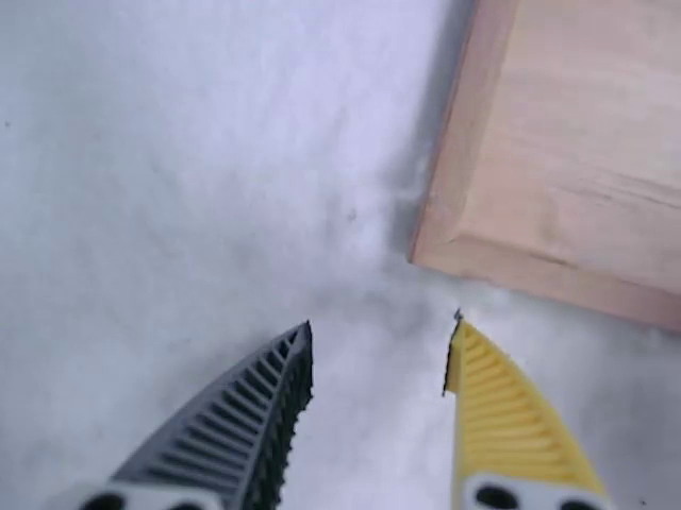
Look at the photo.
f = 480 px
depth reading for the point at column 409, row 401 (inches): 5.2
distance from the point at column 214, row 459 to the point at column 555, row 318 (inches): 3.7
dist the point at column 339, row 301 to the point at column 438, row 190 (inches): 1.6
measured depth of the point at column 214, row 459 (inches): 3.3
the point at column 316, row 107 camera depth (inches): 5.0
